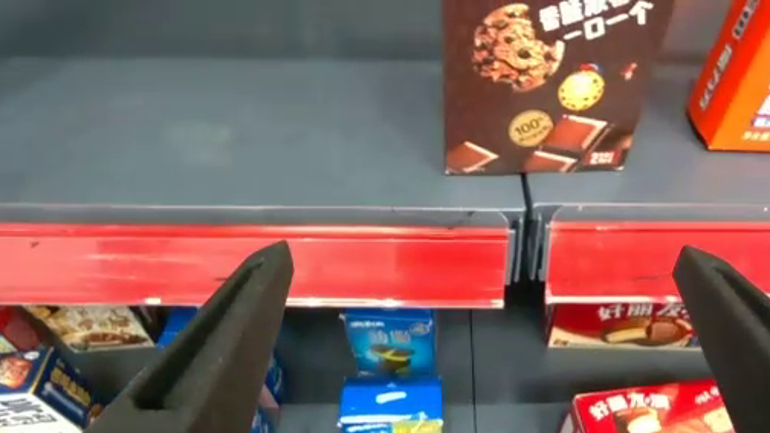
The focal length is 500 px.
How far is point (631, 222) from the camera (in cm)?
22.1
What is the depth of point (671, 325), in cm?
56.1
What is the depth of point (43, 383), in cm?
42.8
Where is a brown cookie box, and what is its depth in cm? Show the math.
Position in the image: (547, 60)
Edges: (445, 87), (643, 87)
Size in the image = 643 − 445 = 198 px
True size ≈ 8.2 cm
Distance = focal length × true size ÷ size in the image = 500 × 8.2 ÷ 198 = 20.7 cm
